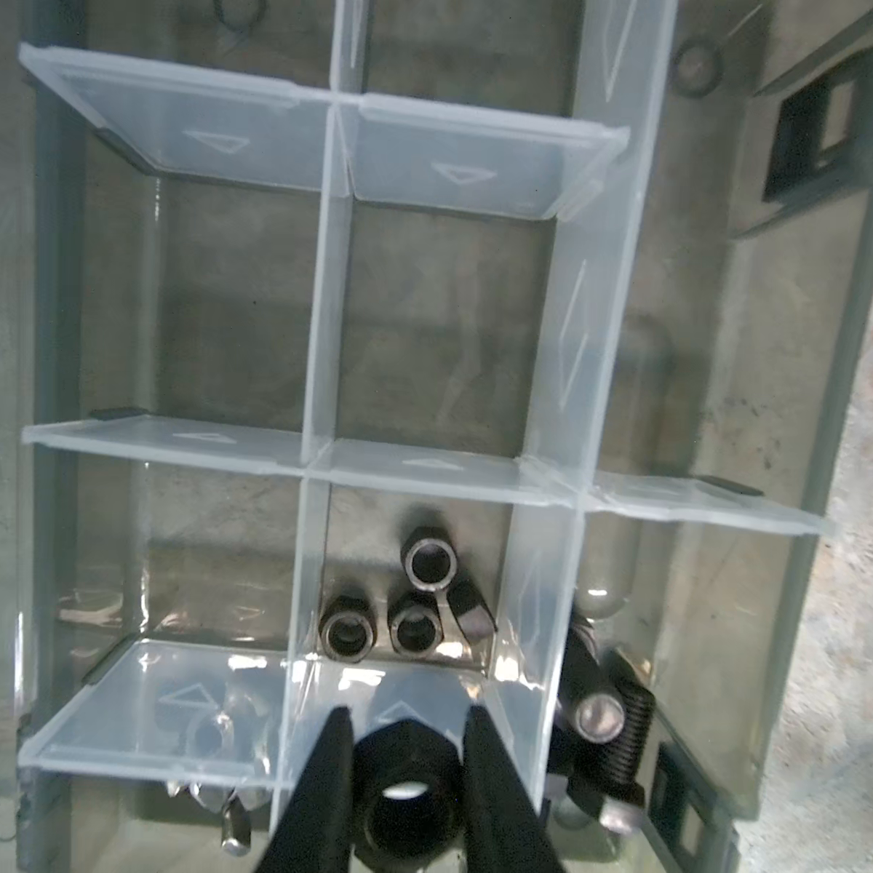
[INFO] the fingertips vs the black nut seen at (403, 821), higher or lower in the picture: higher
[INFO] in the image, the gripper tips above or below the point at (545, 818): above
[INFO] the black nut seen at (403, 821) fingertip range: 0.5 inches
